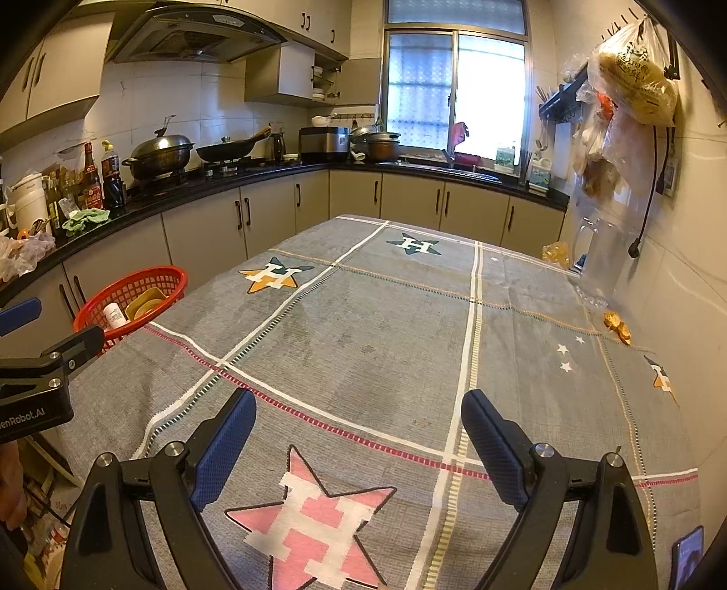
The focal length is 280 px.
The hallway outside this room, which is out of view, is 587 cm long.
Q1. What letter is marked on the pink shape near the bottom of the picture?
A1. The letter H

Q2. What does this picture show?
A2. A kitchen with cabinets along the walls, seen over a cloth-covered table with black and blue gripper jaws in front.

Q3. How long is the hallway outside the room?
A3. The hallway is 587 cm long.

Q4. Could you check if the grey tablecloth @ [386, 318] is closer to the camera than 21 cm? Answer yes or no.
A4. no

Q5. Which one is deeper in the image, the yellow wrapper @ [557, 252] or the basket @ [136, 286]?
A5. the yellow wrapper

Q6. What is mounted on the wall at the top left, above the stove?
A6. A range hood

